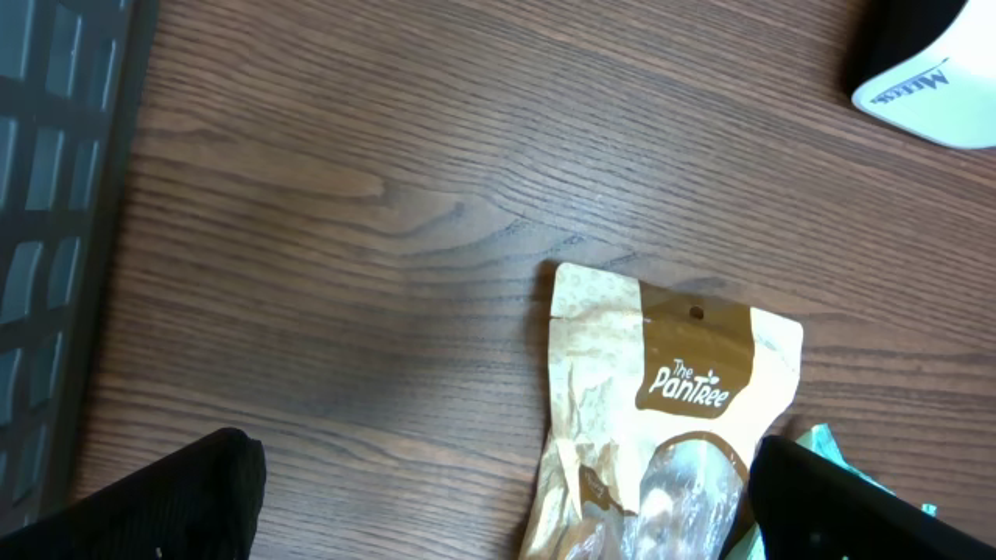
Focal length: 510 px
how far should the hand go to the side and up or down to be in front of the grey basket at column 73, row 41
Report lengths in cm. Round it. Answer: 13 cm left and 7 cm up to line up with the grey basket.
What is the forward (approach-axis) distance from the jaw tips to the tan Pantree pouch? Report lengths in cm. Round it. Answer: 12 cm along the approach axis.
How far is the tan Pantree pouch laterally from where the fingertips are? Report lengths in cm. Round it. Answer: Looks like 8 cm right.
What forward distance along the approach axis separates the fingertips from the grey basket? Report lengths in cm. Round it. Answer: Estimated 10 cm.
